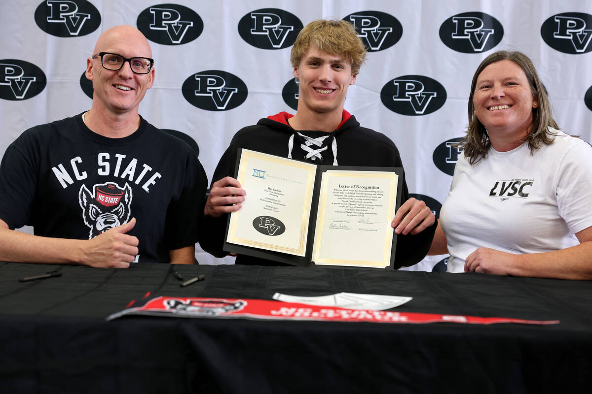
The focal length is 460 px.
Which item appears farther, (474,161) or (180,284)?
(474,161)

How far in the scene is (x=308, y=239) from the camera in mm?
1728

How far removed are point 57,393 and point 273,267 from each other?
75 cm

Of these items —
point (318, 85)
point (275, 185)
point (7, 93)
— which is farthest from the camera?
point (7, 93)

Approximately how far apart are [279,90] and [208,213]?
1369 mm

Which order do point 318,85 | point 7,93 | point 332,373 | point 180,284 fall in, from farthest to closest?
point 7,93
point 318,85
point 180,284
point 332,373

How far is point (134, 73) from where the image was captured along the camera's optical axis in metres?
2.05

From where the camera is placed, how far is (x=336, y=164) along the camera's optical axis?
2.10m

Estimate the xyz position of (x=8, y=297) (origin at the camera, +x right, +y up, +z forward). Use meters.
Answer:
(-0.65, -0.23, 1.05)

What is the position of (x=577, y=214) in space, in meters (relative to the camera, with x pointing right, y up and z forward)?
(1.01, -0.06, 1.66)

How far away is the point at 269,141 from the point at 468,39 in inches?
66.7

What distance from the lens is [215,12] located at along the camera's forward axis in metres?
3.01

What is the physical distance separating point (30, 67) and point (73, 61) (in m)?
0.28

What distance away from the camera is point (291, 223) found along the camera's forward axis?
1741mm

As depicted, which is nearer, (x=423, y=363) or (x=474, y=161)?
(x=423, y=363)

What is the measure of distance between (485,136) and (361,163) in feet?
1.92

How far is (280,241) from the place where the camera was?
171 centimetres

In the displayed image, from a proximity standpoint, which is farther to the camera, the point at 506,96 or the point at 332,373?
the point at 506,96

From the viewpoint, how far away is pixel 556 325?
0.93 m

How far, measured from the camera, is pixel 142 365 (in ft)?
2.95

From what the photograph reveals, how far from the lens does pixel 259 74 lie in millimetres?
3033

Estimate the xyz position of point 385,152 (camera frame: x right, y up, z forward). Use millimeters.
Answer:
(418, 207, 2168)

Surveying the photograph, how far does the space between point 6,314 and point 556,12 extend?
3.39 meters
